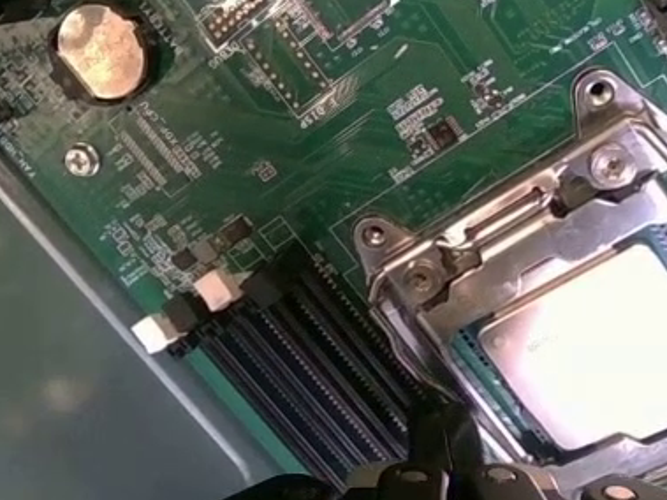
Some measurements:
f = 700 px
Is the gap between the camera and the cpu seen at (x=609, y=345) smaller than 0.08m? No
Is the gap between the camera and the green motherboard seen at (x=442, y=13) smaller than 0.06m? No
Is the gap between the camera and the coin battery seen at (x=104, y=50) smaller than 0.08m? No
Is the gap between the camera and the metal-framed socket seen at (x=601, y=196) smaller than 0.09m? No
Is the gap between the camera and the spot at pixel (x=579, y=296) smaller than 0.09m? No
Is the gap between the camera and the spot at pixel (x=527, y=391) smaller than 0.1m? No
